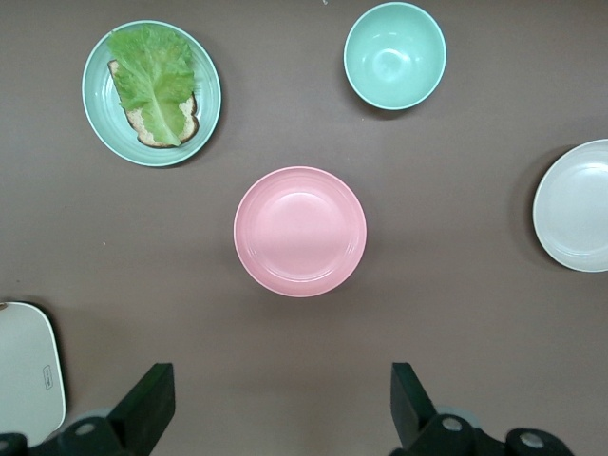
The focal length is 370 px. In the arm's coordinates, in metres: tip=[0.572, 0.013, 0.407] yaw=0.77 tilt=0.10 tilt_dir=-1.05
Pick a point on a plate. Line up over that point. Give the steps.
Plate: at (300, 228)
Going straight down, the gripper lands at: (307, 222)
Gap right in the image ≈ -0.010 m
Gap up in the image ≈ -0.010 m
Image right, in the arm's axes = (cos(yaw), sin(yaw)) = (cos(0.77), sin(0.77)) = (0.718, 0.696)
Image up, in the arm's axes = (-sin(yaw), cos(yaw)) = (-0.696, 0.718)
Move = gap right × image right + gap up × image up = -0.010 × (0.718, 0.696) + (-0.010) × (-0.696, 0.718) = (0.000, -0.014) m
Target = tip + move = (0.572, 0.013) + (0.000, -0.014) = (0.572, -0.001) m
Distance to move = √(0.000² + (-0.014)²) = 0.014 m
Lined up already (within 0.02 m)? 0.014 < 0.02, so yes
